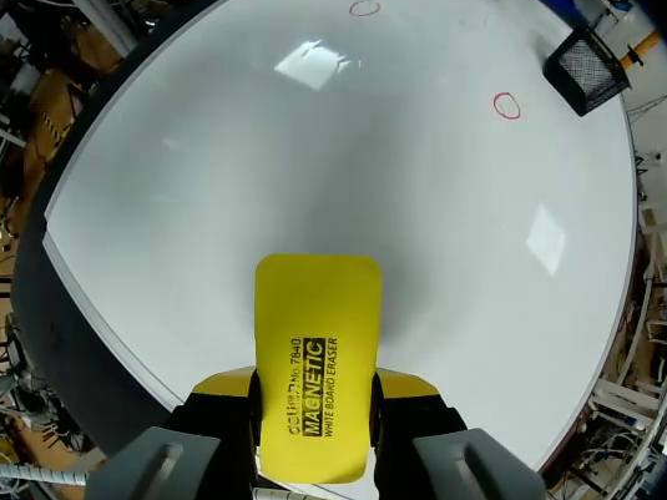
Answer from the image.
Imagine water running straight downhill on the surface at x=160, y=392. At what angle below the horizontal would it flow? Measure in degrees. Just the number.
0

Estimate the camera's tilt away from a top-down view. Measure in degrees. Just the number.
6

